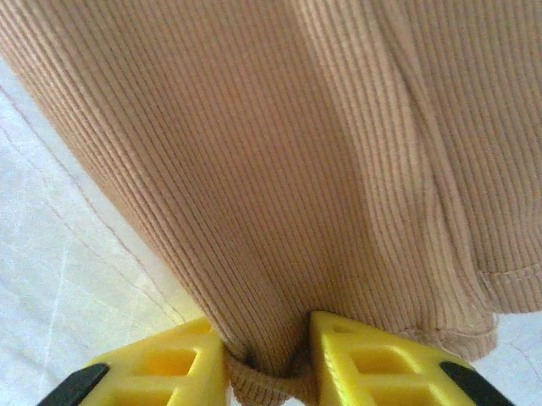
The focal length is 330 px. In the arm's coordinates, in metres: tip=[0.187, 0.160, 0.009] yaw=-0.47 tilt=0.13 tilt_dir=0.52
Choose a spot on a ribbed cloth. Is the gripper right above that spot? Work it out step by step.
Ribbed cloth: at (279, 169)
Spot straight below the gripper: (272, 329)
Offset right in the image ~ 0.002 m
Offset up in the image ~ 0.046 m
Image right, in the arm's axes = (cos(yaw), sin(yaw)) = (cos(-0.47), sin(-0.47)) = (0.892, -0.453)
Image up, in the arm's axes = (-sin(yaw), cos(yaw)) = (0.453, 0.892)
Move = offset right * image right + offset up * image up = 0.002 * (0.892, -0.453) + 0.046 * (0.453, 0.892) = (0.023, 0.040) m
Target = tip + move = (0.187, 0.160) + (0.023, 0.040) = (0.210, 0.200) m
Distance to move = sqrt(0.023**2 + 0.040**2) = 0.046 m
Lined up (within 0.02 m)? 0.046 >= 0.02, so no
